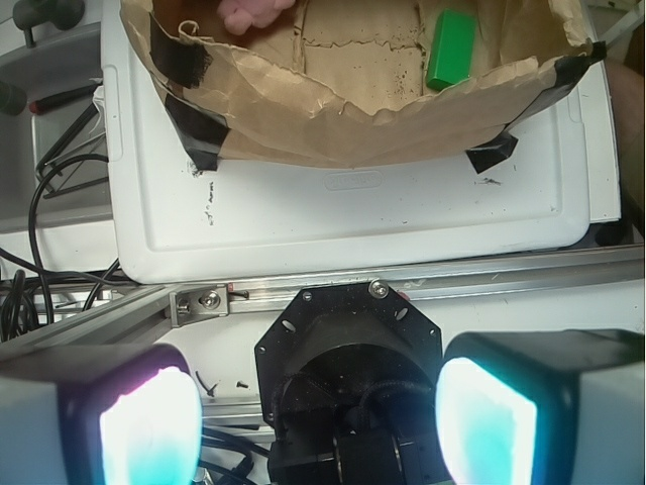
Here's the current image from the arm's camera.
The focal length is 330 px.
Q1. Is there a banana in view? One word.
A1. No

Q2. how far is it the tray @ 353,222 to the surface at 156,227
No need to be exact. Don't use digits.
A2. Seventeen centimetres.

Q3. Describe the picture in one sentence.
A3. A gripper with two glowing fingertips is in front of a white plastic surface, on which sits an open brown paper container, patched with black tape, holding a green block and a pink object.

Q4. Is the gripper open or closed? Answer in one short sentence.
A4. The gripper is open.

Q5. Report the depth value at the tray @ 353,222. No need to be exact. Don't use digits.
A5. Twenty-eight centimetres.

